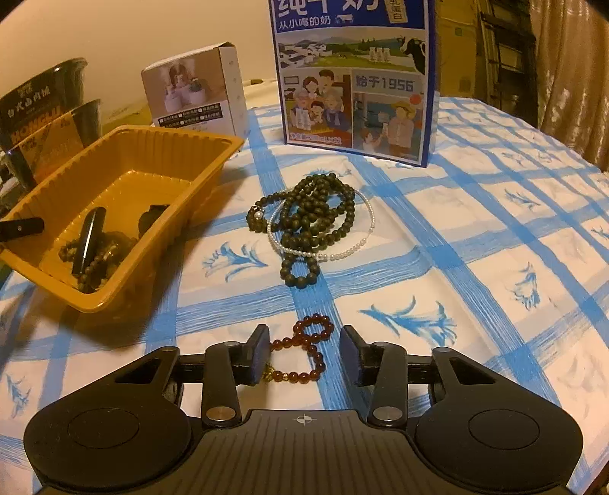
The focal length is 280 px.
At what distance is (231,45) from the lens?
0.368 meters

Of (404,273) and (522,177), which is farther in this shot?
(522,177)

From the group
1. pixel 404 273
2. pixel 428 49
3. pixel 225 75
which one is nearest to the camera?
pixel 404 273

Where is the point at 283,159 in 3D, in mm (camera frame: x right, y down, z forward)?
(-27, -144, 379)

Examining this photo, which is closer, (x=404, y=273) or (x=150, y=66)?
(x=404, y=273)

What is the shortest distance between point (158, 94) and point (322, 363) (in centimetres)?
43.7

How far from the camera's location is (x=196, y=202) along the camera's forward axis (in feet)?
0.944

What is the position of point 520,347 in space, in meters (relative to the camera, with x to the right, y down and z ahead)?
(0.147, 0.057, 0.145)

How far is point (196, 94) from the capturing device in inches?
13.77

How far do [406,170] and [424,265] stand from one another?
0.539 ft

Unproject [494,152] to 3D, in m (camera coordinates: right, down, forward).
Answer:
(0.325, -0.188, 0.377)

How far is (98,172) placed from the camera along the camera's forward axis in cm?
30.3

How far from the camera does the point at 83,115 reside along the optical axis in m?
0.294

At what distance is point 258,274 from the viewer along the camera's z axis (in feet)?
0.730

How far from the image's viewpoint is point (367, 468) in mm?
41

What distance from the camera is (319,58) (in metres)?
0.309

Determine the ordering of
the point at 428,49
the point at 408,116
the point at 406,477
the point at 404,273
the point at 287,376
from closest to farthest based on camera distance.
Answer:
the point at 406,477 < the point at 287,376 < the point at 404,273 < the point at 428,49 < the point at 408,116

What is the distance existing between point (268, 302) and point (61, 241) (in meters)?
0.276

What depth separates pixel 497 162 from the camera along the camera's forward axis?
35.1 cm

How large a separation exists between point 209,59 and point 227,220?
25.6 centimetres

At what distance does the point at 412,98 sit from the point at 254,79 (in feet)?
3.288

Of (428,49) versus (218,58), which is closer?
(428,49)

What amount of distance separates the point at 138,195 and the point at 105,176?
2.92 inches
